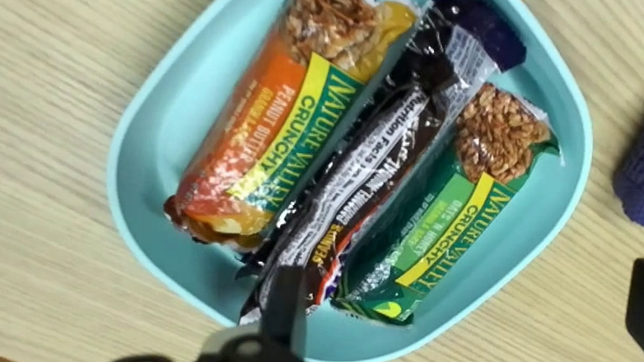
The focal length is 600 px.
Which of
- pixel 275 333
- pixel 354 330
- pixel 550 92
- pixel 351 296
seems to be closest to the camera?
pixel 275 333

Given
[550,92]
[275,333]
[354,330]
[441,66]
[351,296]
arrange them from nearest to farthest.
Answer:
[275,333], [441,66], [550,92], [351,296], [354,330]

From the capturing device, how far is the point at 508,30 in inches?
9.46

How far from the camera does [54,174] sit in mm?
267

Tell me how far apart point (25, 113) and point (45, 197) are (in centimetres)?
3.9

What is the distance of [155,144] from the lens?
0.860 feet

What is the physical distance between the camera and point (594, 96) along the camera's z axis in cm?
28.5

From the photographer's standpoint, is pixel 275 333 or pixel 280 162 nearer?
pixel 275 333

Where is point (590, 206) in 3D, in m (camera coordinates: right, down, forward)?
(0.143, 0.013, 0.313)

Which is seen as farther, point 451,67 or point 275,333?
point 451,67

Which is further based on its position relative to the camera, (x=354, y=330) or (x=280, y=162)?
(x=354, y=330)

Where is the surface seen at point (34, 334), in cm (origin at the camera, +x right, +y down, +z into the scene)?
(-14.2, 7.6, 30.2)

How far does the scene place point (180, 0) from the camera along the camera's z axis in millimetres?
243

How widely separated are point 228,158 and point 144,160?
43 mm

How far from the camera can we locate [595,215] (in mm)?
317

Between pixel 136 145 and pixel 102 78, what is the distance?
0.030 m

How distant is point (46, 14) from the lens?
23.9 cm

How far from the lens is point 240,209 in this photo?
25.1 cm

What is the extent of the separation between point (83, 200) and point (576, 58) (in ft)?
0.763

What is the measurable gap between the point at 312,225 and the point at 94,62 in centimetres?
10.9

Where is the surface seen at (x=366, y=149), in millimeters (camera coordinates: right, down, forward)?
(17, -12, 228)

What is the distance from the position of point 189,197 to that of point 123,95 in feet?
0.170

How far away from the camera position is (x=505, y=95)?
254 mm
